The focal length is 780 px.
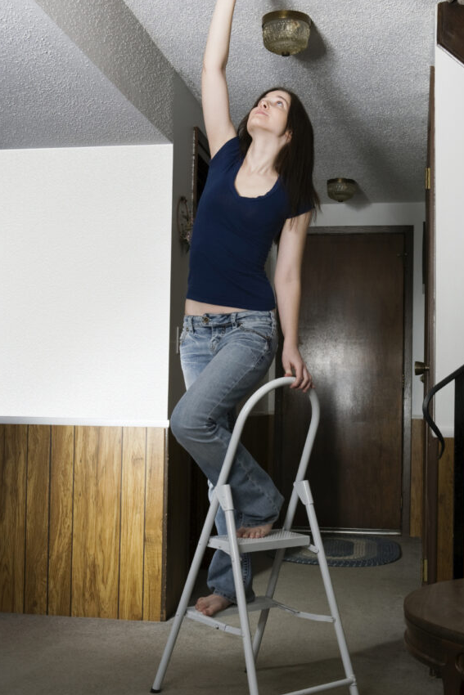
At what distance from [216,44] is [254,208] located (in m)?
0.47

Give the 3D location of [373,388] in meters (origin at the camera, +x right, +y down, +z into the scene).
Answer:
(1.00, 0.29, 5.48)

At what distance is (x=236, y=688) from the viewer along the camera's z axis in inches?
91.6

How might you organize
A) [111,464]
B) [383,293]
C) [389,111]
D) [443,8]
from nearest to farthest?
1. [443,8]
2. [111,464]
3. [389,111]
4. [383,293]

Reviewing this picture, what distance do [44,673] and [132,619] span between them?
2.25 ft

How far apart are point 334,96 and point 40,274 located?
1579 mm

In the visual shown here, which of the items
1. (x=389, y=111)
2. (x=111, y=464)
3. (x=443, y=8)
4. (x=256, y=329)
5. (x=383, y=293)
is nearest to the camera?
(x=256, y=329)

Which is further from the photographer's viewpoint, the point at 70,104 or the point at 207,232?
the point at 70,104

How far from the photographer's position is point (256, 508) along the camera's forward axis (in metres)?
2.15

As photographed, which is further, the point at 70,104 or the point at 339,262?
the point at 339,262

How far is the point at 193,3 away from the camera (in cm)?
278

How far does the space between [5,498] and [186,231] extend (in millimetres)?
1376

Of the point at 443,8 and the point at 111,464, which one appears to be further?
the point at 111,464

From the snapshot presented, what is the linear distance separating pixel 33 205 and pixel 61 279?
351 millimetres

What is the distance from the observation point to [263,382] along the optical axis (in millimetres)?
5198

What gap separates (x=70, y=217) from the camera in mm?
3367

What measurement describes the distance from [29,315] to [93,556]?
105 cm

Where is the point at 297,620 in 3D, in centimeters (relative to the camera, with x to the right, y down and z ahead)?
(26, 108, 308)

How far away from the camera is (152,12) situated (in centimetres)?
286

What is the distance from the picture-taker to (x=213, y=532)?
4196 millimetres

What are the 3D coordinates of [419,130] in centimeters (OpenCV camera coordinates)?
(97, -113, 404)

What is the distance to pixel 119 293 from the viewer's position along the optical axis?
3.29 m

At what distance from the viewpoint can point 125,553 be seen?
316cm
